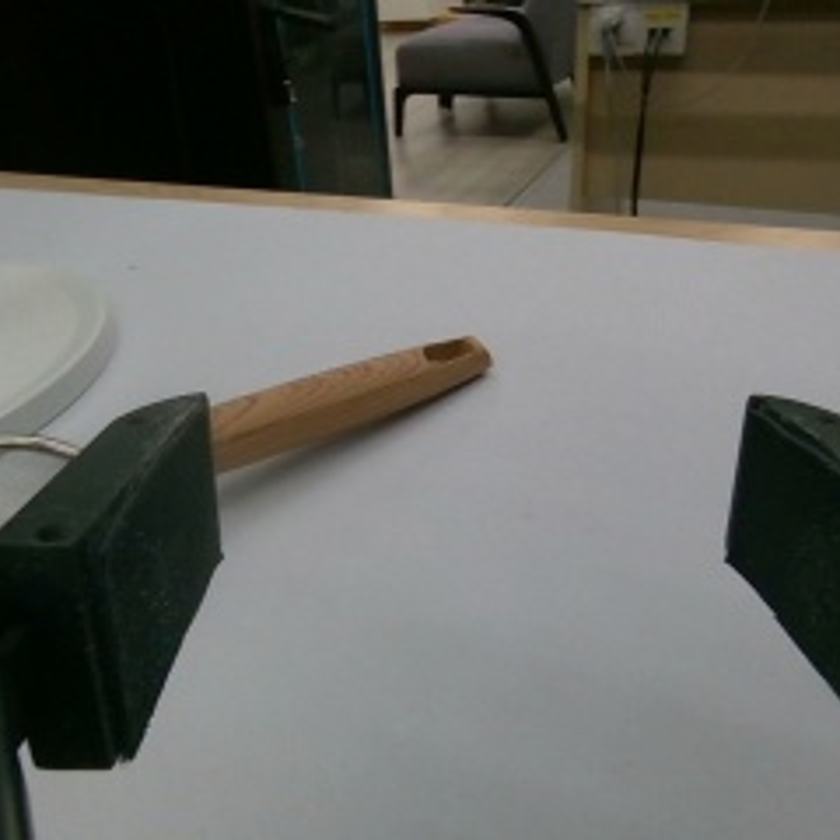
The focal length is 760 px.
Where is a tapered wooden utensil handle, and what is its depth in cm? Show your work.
Location: (316, 407)
Edge pixels: (339, 369), (357, 425)
Apparent size = √((357 − 339)² + (425 − 369)²) = 59 px
Actual size ≈ 2.0 cm
Depth = focal length × actual size / apparent size = 760 × 2.0 / 59 = 25.8 cm
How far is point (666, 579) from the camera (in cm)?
19.3
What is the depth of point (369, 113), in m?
1.987
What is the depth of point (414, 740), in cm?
15.9
